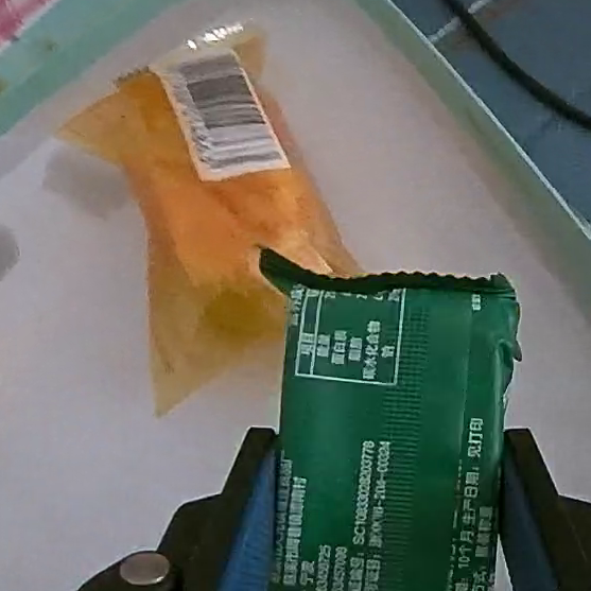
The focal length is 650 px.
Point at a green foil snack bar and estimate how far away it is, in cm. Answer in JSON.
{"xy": [396, 376], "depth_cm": 10.8}
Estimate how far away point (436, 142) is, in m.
0.190
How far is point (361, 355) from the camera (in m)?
0.110
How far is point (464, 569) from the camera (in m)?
0.100
